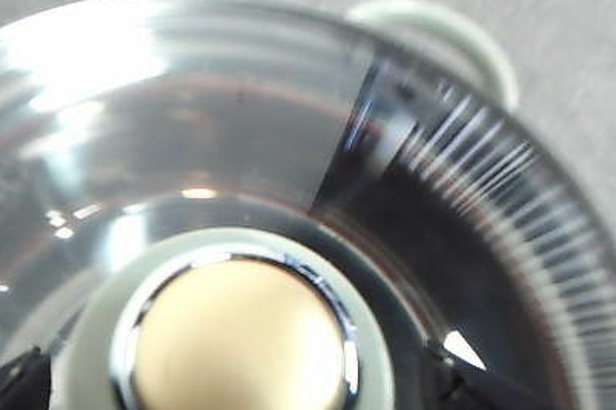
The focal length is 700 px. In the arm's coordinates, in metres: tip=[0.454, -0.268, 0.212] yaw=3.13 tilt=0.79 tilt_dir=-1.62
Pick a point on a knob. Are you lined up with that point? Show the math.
Knob: at (232, 387)
Spot straight below the gripper: (234, 367)
Error right in the image ≈ -0.001 m
Error up in the image ≈ -0.004 m
Image right, in the arm's axes = (cos(yaw), sin(yaw)) = (cos(3.13), sin(3.13)) = (-1.000, 0.012)
Image up, in the arm's axes = (-sin(yaw), cos(yaw)) = (-0.012, -1.000)
Move = error right · image right + error up · image up = -0.001 · (-1.000, 0.012) + (-0.004) · (-0.012, -1.000) = (0.001, 0.004) m
Target = tip + move = (0.454, -0.268) + (0.001, 0.004) = (0.455, -0.264) m
Length of the move = √(0.001² + 0.004²) = 0.004 m
Lined up (within 0.02 m)? 0.004 < 0.02, so yes
